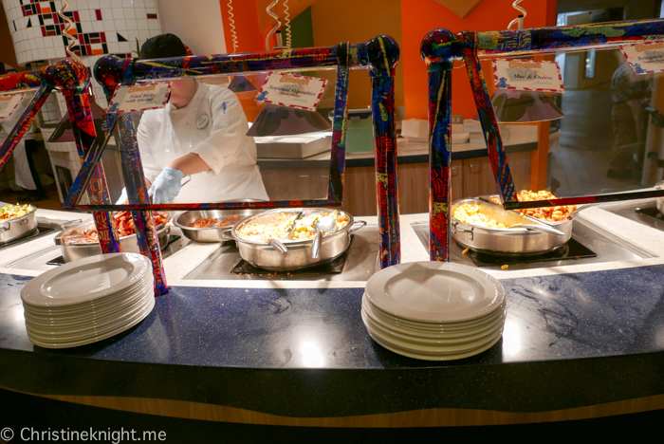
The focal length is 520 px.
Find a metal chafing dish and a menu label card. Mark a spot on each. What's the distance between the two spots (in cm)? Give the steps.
Metal chafing dish: at (293, 248), depth: about 153.1 cm
Menu label card: at (527, 75), depth: about 120.8 cm
Difference across the image: about 70.1 cm
Depth difference = 153.1 - 120.8 = 32.3 cm
Total distance = sqrt(difference across the image^2 + depth difference^2) = sqrt(70.1^2 + 32.3^2) = 77.2 cm
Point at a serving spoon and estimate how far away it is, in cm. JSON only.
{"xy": [540, 229], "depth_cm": 150.3}
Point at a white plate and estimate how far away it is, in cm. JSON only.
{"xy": [434, 336], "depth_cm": 108.3}
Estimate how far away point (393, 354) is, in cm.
114.5
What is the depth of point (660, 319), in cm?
120.9
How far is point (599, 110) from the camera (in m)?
1.32
